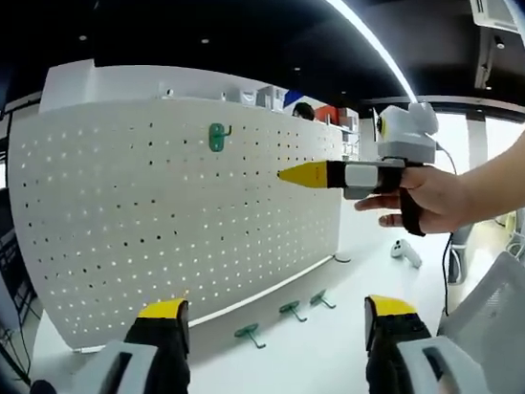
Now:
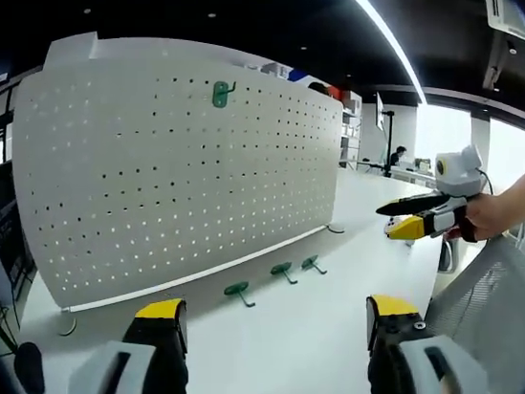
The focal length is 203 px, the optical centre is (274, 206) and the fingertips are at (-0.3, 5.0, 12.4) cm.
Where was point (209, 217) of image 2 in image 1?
[215, 262]
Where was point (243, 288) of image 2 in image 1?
[253, 329]
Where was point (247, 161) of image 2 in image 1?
[247, 202]
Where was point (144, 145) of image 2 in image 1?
[143, 193]
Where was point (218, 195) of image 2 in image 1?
[222, 240]
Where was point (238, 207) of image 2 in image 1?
[243, 250]
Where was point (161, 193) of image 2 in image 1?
[164, 243]
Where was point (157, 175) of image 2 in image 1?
[158, 225]
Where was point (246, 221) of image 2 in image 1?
[252, 262]
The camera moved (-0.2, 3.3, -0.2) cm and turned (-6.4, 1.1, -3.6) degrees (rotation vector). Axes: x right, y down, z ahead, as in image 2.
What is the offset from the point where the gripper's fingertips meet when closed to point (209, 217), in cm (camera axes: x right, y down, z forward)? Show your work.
Same point in image 1: (215, 262)
Lens distortion: too large to triangulate
Depth ≈ 33.0 cm
Right of the camera ≈ -11.0 cm
Down from the camera ≈ 1.9 cm
Offset = (right, down, depth) - fingertips = (-11.0, 1.9, 33.0) - (-0.3, 5.0, 12.4) = (-10.7, -3.1, 20.6) cm
Between the fingers? no
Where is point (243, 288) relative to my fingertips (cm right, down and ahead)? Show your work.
Same point in image 1: (253, 329)
Lens distortion: too large to triangulate
Depth ≈ 32.3 cm
Right of the camera ≈ -5.3 cm
Down from the camera ≈ 14.0 cm
Offset = (right, down, depth) - fingertips = (-5.3, 14.0, 32.3) - (-0.3, 5.0, 12.4) = (-5.0, 9.0, 19.9) cm
Between the fingers? no
